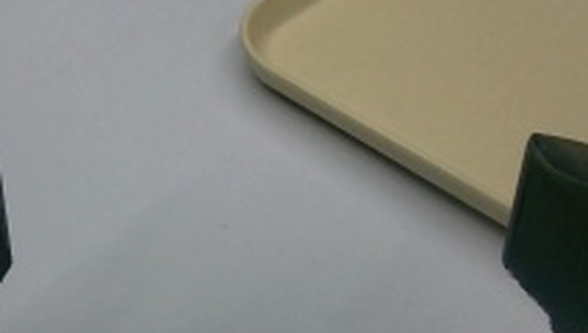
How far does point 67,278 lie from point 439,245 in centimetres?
10.2

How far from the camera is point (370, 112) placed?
0.654ft

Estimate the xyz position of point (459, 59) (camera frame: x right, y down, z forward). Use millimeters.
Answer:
(55, -36, 216)

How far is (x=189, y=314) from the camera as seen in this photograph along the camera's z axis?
15.4cm

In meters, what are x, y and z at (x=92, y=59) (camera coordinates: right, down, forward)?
(-0.077, -0.041, 0.224)

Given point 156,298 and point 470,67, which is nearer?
point 156,298

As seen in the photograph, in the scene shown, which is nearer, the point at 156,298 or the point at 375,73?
the point at 156,298

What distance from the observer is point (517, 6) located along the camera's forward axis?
236mm

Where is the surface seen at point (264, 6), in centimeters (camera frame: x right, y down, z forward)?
(-1.2, -5.9, 22.7)

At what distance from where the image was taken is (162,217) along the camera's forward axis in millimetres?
174

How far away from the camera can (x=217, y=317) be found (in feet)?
0.503

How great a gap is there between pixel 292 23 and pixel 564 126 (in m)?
0.100

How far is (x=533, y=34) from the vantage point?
0.737 ft

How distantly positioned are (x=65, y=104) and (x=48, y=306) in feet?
0.269

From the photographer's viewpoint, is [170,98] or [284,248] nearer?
[284,248]

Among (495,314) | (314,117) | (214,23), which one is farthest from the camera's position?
(214,23)

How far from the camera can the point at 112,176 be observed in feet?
0.606

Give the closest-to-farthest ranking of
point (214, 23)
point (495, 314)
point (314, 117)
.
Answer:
point (495, 314), point (314, 117), point (214, 23)

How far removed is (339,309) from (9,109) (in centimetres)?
13.6

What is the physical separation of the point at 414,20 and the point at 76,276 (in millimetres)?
151

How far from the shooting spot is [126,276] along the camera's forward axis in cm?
16.1

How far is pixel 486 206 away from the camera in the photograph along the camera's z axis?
0.563 feet

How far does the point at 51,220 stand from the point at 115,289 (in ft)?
0.110
